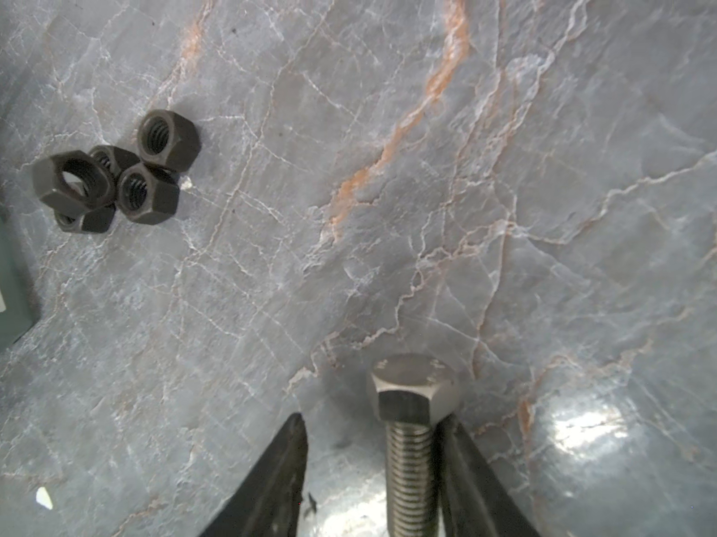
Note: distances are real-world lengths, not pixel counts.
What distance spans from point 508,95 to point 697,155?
0.051m

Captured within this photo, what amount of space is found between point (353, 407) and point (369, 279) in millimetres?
42

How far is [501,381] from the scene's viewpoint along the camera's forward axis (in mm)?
92

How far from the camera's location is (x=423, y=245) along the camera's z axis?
100mm

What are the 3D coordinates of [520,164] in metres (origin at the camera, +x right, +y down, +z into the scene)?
(0.050, -0.030, 0.091)

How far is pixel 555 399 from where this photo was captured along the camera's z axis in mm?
87

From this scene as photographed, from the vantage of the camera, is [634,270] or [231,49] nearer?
[634,270]

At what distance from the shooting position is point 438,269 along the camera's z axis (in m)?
0.098

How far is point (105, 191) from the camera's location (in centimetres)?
12.7

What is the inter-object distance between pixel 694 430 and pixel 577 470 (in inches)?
1.20

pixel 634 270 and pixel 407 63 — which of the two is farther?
pixel 407 63

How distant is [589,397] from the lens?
85 millimetres

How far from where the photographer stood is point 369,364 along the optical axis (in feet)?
0.346

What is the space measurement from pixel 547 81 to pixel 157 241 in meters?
0.159

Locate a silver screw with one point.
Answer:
[410, 442]

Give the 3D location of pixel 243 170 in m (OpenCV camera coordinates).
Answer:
(-0.046, -0.037, 0.123)

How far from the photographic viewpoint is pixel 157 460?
0.135 metres
